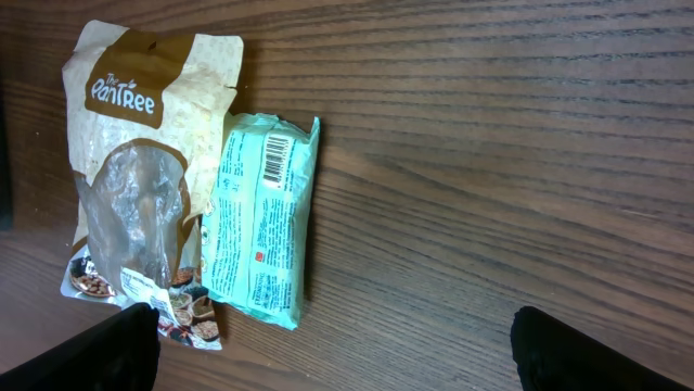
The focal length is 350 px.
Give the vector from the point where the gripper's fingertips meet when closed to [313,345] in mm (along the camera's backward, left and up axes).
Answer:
(-142, 20, -68)

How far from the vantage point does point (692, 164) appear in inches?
5.53

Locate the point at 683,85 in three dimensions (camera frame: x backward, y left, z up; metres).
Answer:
(-0.137, -0.133, 0.042)

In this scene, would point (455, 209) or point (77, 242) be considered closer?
point (455, 209)

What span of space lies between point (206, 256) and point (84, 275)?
5.55 inches

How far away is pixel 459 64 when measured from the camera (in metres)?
0.167

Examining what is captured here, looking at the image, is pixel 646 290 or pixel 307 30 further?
pixel 307 30

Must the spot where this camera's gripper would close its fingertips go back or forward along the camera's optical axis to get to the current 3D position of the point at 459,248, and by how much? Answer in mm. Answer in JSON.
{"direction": "forward", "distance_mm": 90}

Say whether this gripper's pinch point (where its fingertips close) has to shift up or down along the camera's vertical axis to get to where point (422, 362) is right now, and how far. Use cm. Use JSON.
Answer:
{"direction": "down", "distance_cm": 6.5}

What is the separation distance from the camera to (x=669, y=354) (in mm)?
157

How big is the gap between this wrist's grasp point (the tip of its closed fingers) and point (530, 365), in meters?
0.048

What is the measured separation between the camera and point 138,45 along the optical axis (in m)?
0.228

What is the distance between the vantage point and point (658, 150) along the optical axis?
144mm

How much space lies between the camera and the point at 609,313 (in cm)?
16.3

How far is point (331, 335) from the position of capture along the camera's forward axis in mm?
229

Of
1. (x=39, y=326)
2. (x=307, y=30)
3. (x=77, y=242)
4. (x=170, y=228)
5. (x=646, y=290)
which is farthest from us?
(x=39, y=326)

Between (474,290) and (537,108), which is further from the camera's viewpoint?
(474,290)

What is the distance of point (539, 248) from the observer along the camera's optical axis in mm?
169

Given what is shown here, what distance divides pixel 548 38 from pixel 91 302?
417mm

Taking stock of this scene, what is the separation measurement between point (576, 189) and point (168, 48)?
239mm

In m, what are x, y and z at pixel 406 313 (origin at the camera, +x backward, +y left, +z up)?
(-0.205, -0.036, -0.070)

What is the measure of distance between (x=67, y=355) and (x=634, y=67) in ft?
0.667

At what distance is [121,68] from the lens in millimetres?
220

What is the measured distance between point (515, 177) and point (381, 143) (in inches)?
2.70

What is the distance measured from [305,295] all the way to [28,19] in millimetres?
317

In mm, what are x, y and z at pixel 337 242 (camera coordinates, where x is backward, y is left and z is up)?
(-213, 4, -30)

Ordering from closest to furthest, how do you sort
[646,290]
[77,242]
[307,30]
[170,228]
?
[646,290] → [307,30] → [170,228] → [77,242]
